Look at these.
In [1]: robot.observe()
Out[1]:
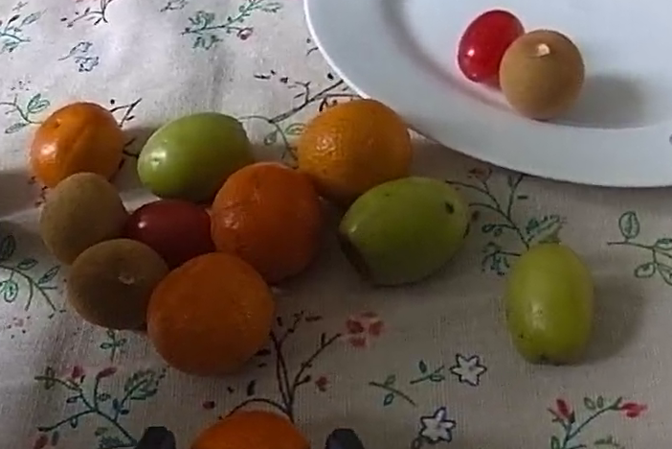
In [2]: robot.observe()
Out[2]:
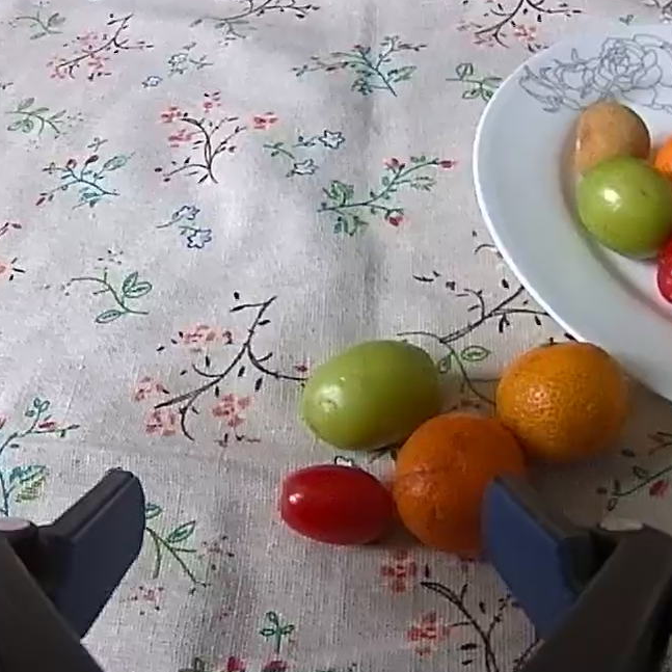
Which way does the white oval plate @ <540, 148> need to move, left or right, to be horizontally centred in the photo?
left

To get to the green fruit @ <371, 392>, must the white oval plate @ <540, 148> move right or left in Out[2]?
left

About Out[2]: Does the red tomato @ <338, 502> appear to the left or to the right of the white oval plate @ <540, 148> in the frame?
left

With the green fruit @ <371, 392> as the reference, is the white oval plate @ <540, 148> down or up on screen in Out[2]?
up

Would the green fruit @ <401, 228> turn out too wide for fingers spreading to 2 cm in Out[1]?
yes

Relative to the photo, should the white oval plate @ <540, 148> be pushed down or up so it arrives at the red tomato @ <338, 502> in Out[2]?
down

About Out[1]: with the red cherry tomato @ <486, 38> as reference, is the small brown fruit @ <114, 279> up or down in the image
down

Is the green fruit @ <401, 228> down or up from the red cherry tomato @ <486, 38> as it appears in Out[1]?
down

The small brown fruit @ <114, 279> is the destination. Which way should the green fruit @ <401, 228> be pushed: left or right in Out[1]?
left

